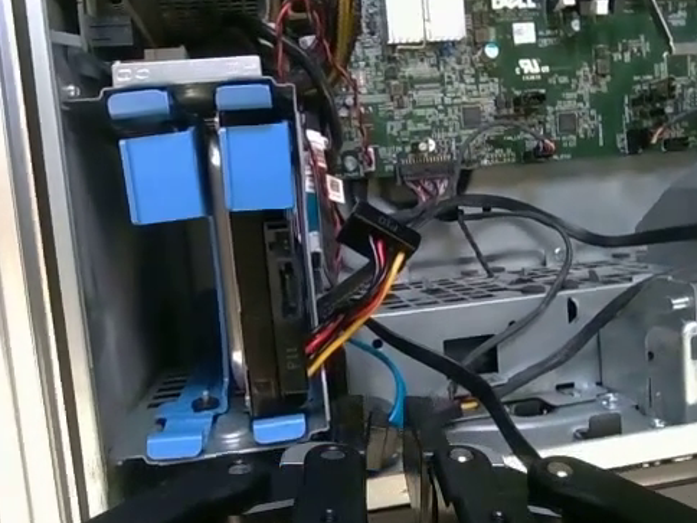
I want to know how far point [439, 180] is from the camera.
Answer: 31.8 centimeters.
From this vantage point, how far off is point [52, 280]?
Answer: 16.1 centimeters.
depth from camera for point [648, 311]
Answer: 21.7 centimeters.
